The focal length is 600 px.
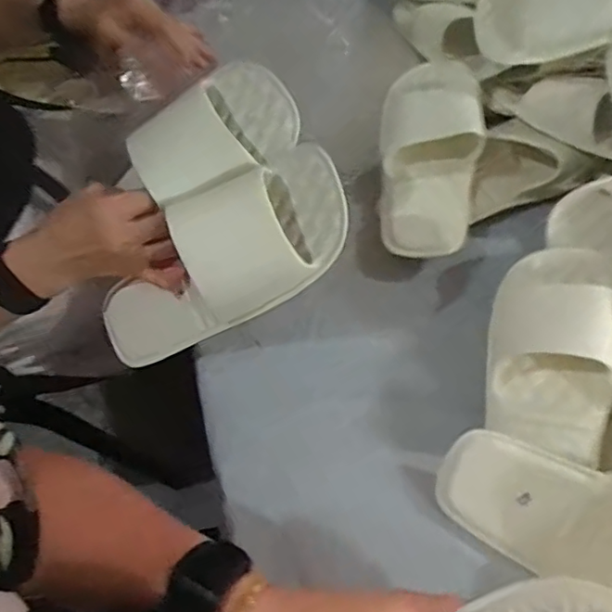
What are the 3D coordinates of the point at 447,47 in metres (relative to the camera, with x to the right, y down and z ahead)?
(0.171, -0.312, 0.727)

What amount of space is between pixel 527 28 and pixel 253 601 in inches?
23.25

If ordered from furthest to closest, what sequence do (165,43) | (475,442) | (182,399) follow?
(182,399)
(165,43)
(475,442)

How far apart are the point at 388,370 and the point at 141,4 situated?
22.29 inches

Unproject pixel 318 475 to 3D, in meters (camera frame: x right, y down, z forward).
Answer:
(0.010, 0.141, 0.503)

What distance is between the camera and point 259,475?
50.8 cm

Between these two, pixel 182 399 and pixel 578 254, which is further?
pixel 182 399

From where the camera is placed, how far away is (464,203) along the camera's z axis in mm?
610

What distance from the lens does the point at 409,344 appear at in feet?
1.79

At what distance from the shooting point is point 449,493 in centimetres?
46.5

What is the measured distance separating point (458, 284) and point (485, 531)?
0.23 metres

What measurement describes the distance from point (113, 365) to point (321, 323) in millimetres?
391

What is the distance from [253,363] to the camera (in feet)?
1.80

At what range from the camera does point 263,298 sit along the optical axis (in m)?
0.49

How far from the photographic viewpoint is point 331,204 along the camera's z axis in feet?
1.56

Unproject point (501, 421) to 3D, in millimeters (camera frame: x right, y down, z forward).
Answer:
(156, 92, 480)

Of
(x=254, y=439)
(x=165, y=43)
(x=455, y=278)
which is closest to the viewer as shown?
(x=254, y=439)

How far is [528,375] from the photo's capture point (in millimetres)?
480

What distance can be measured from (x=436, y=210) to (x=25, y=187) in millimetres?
519

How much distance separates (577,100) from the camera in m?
0.59

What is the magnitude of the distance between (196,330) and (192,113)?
199mm

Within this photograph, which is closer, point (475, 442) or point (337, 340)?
point (475, 442)

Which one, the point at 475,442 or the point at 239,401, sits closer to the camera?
the point at 475,442
